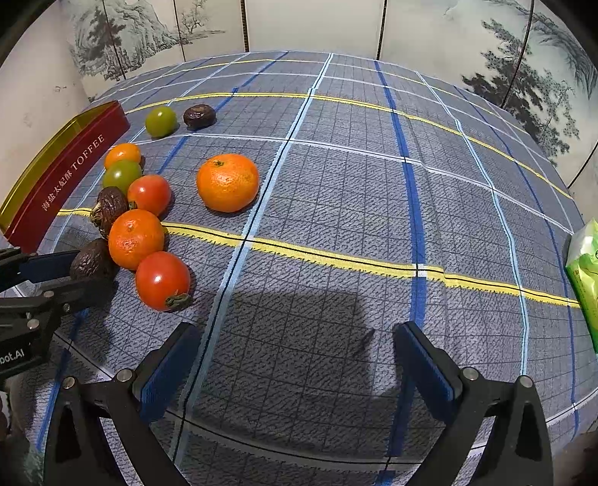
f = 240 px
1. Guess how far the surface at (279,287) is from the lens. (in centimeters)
12.2 cm
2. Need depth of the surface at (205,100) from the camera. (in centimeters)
26.1 cm
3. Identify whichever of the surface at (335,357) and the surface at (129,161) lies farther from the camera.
the surface at (129,161)
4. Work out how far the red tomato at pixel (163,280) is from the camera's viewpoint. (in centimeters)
9.8 cm
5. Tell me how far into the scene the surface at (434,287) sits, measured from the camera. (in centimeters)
12.0 cm
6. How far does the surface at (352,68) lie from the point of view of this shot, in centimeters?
35.0 cm
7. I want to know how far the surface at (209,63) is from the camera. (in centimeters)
40.7 cm
